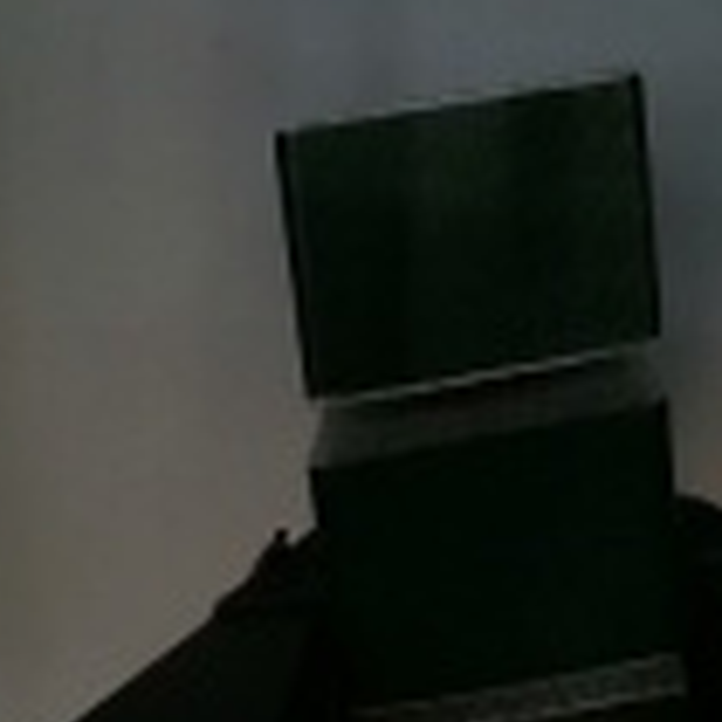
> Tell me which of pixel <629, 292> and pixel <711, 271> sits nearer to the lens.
Pixel <629, 292>
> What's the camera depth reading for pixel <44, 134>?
154 mm
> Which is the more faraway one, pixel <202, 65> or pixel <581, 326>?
Pixel <202, 65>
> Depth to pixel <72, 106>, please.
152 mm
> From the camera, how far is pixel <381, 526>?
102 mm
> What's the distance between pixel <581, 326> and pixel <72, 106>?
83 mm
